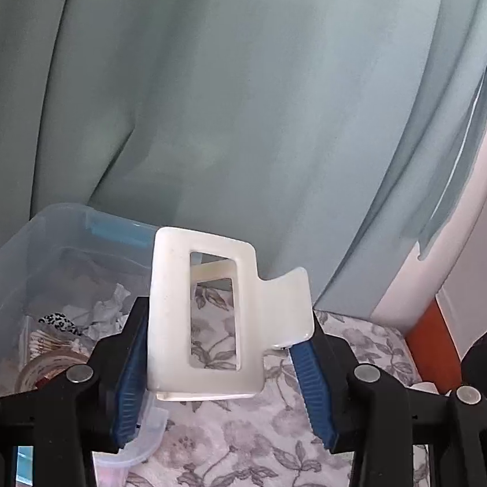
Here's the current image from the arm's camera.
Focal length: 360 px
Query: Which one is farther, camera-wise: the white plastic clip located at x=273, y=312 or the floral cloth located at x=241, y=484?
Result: the floral cloth
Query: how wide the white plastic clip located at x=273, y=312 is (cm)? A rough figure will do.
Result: 5 cm
